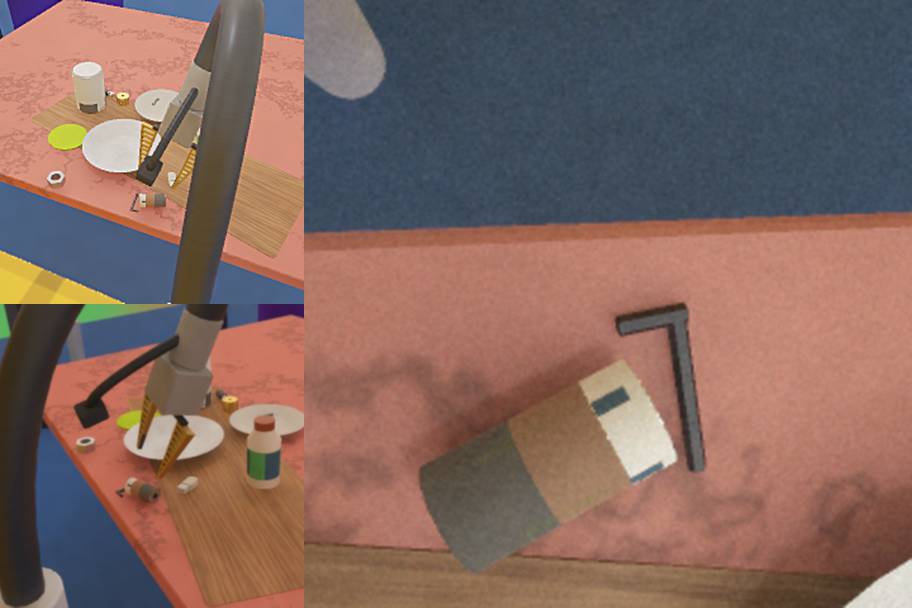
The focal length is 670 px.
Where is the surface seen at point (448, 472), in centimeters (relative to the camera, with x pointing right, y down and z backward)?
(-3.2, 3.5, -13.8)

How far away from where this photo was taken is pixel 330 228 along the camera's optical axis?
89.9 centimetres

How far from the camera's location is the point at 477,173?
0.925m

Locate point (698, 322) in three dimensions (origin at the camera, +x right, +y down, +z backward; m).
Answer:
(0.022, 0.005, -0.164)

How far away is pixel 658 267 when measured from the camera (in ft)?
0.523

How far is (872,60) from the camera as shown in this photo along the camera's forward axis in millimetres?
1013

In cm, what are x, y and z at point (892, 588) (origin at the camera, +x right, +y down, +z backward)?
(7.3, 7.3, -16.4)

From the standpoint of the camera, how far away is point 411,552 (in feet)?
0.516

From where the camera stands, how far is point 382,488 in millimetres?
155

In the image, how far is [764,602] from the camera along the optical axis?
0.181m

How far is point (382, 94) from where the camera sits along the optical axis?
88.6 centimetres

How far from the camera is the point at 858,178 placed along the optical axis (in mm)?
1041
